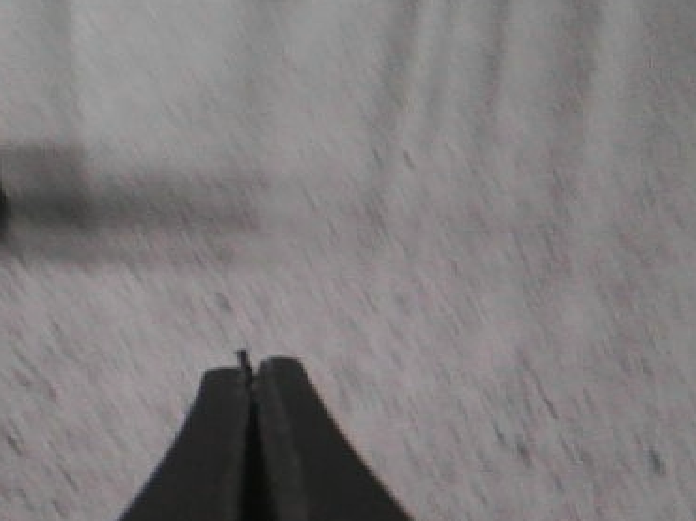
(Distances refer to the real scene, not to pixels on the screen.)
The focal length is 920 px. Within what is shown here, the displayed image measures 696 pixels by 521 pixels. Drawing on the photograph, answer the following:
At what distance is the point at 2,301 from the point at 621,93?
296 mm

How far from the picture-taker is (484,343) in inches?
10.69

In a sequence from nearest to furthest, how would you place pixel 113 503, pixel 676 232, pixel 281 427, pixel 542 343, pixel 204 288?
pixel 281 427 < pixel 113 503 < pixel 542 343 < pixel 204 288 < pixel 676 232

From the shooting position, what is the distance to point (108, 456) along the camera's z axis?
0.751ft

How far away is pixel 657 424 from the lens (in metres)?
0.25

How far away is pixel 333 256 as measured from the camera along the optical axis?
0.31 m

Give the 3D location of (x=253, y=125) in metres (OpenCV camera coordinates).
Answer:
(-0.042, -0.061, 0.407)

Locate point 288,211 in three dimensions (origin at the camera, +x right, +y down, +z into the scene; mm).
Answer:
(-22, -18, 337)

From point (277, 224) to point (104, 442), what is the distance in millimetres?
118

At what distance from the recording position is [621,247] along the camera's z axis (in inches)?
12.55

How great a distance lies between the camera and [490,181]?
359mm

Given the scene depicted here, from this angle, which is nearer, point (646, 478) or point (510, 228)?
point (646, 478)

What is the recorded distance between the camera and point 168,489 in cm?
8.4

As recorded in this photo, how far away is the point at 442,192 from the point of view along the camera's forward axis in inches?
13.83

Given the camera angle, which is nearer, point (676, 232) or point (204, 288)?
point (204, 288)

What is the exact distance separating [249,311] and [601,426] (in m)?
0.10

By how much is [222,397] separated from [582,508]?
141mm

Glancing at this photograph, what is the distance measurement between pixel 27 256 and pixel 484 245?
6.15 inches

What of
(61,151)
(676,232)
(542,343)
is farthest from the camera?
(61,151)

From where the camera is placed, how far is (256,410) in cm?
9.9

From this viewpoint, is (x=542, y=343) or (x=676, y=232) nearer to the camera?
(x=542, y=343)

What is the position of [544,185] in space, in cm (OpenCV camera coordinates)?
(7.4, -2.9, 35.8)

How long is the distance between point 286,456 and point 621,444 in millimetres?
167
